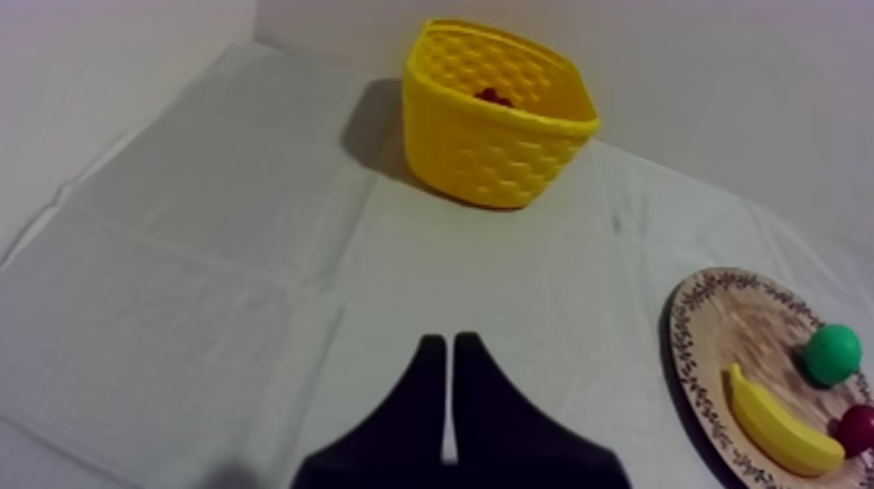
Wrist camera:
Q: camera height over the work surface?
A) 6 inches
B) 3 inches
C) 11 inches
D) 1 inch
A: C
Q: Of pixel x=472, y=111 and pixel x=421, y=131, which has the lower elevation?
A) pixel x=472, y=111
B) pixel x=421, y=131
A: B
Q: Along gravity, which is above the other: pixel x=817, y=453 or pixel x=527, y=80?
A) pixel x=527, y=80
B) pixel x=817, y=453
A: A
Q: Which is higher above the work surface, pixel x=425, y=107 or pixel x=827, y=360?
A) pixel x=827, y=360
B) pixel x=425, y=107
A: B
